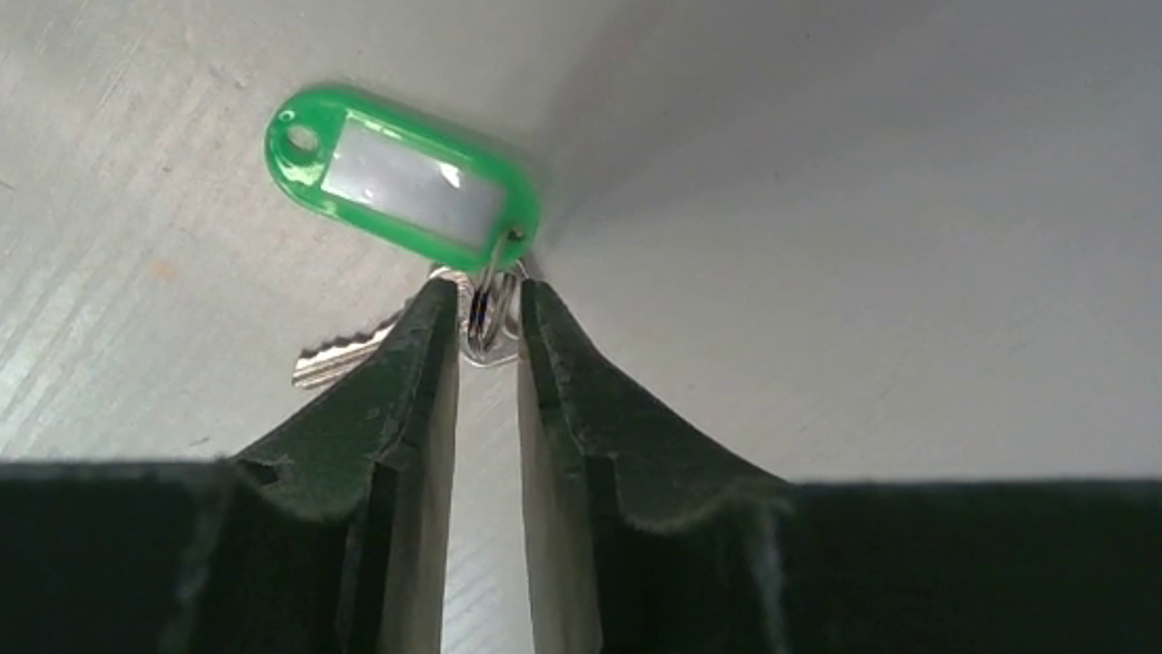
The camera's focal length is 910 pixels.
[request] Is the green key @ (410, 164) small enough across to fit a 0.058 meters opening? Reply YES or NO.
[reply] YES
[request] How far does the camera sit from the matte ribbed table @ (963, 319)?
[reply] 0.168 meters
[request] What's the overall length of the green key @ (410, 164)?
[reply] 0.049 meters
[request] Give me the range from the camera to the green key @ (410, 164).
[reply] 0.156 meters
